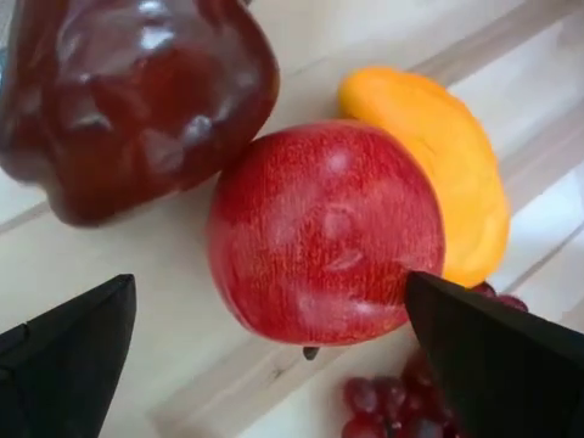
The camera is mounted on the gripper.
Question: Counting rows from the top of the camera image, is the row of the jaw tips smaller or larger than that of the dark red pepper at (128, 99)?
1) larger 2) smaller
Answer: 1

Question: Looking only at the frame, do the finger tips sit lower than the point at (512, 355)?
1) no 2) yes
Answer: 1

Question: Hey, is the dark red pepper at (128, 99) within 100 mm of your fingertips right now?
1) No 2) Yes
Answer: 2

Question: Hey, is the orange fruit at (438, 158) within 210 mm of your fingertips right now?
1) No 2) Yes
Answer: 2

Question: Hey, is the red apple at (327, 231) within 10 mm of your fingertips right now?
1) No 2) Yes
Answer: 1

